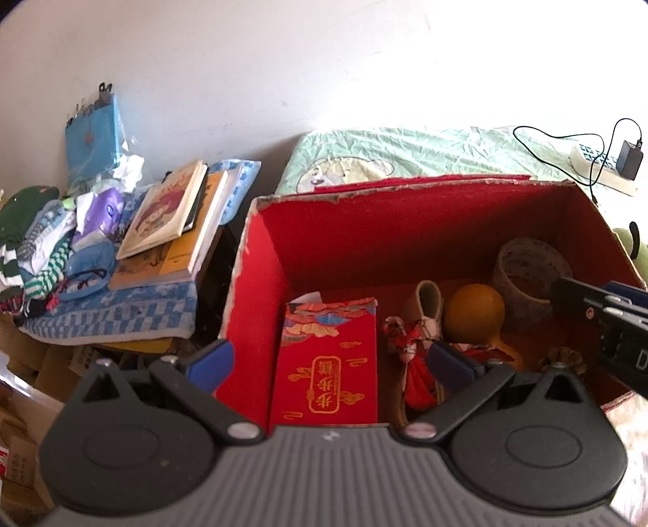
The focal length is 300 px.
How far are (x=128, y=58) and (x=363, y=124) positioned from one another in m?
0.566

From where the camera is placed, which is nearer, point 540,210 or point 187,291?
point 540,210

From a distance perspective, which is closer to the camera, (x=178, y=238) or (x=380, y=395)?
(x=380, y=395)

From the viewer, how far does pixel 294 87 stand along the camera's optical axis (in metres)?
0.516

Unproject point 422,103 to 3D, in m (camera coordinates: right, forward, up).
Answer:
(0.175, 0.517, 0.330)

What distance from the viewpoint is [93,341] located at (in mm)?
344

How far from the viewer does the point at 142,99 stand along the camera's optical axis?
510mm

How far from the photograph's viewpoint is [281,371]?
22.3 cm

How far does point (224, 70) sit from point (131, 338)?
520 mm

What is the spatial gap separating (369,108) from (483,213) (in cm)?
41.4

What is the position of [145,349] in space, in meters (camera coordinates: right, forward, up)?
(-0.245, 0.326, -0.104)

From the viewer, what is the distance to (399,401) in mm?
196

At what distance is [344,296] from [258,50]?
0.494 meters

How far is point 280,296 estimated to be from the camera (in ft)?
0.903

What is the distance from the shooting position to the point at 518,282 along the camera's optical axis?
289 millimetres

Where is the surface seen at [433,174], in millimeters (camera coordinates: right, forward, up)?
(156, 438, 148)

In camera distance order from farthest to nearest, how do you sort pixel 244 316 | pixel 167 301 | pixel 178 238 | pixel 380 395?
pixel 178 238, pixel 167 301, pixel 380 395, pixel 244 316

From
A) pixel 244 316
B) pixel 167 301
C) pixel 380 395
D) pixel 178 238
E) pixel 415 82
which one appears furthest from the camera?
pixel 415 82

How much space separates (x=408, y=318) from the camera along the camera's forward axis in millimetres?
246

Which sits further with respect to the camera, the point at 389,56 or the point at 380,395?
the point at 389,56

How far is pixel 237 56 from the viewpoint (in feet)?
1.509

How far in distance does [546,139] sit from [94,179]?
1043 millimetres

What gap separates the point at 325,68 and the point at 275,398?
1.811ft
